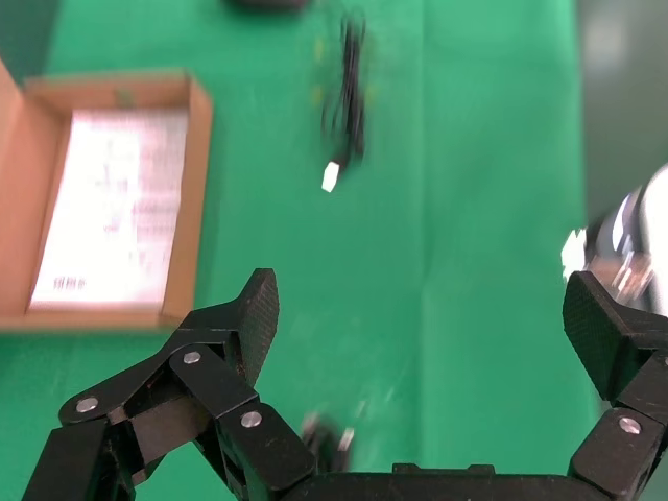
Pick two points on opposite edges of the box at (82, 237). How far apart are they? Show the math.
Real span: about 24.9 cm
Opposite edges: (82, 76), (82, 328)
Span in pixels = 328 - 76 = 252 px
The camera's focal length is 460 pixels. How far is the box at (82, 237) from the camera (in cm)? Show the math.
Depth = focal length * real span / span in pixels = 460 * 24.9 / 252 = 45.5 cm
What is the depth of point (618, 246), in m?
0.40
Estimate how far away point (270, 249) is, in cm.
42.2
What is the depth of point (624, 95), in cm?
43.9
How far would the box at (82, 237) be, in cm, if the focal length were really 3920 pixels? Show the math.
Depth = focal length * real span / span in pixels = 3920 * 24.9 / 252 = 387.3 cm
